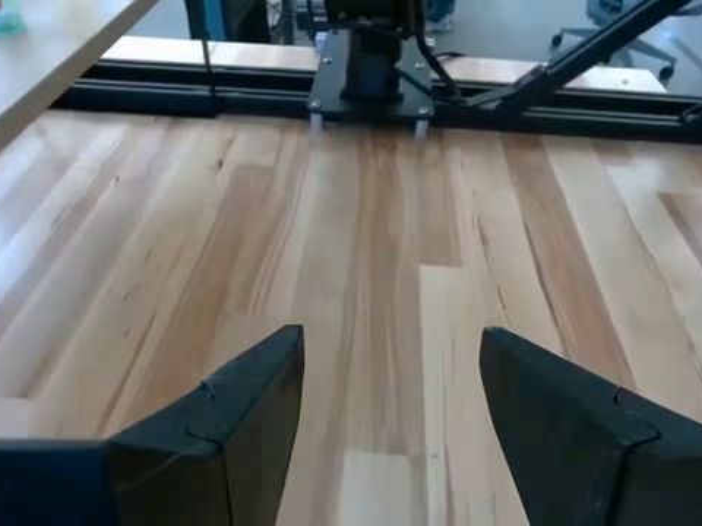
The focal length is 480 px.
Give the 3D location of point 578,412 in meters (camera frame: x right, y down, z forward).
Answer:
(0.033, 0.022, 0.069)

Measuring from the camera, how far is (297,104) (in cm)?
48.5

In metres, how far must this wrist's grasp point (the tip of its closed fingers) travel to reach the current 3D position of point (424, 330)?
0.205

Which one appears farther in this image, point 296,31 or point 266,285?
point 296,31

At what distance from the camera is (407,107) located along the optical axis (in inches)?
18.59

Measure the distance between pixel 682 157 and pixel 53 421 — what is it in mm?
573

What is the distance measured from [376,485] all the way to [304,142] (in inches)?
12.95

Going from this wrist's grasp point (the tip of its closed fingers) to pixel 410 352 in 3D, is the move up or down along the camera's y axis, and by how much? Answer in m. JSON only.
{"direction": "down", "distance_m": 0.037}

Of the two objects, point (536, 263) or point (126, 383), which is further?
point (536, 263)

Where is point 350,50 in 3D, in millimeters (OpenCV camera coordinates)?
(-1, -206, 459)

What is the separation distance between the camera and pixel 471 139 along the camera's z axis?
0.480m

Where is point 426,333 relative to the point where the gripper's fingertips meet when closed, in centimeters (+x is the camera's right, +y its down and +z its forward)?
(3.7, 2.6, 19.8)

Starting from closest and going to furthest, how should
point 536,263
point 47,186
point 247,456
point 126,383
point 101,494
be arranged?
point 101,494 < point 247,456 < point 126,383 < point 536,263 < point 47,186

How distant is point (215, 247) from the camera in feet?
1.177

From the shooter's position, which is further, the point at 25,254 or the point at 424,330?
the point at 25,254

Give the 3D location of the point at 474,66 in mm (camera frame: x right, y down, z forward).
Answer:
(158, -252, 603)

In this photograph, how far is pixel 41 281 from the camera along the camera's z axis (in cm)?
33.0

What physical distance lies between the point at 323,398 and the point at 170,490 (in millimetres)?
238

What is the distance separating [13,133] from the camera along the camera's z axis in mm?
215

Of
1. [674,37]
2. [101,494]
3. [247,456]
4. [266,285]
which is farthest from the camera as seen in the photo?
[674,37]

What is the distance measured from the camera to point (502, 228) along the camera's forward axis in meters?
0.383

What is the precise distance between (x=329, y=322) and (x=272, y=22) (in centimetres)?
240.3

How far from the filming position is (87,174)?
1.371 feet

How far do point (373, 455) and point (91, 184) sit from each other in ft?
1.081

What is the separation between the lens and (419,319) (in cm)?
31.6

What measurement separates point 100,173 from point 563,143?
1.457ft

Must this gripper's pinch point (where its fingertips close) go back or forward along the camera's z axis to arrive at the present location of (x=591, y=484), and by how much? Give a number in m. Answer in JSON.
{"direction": "back", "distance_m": 0.043}
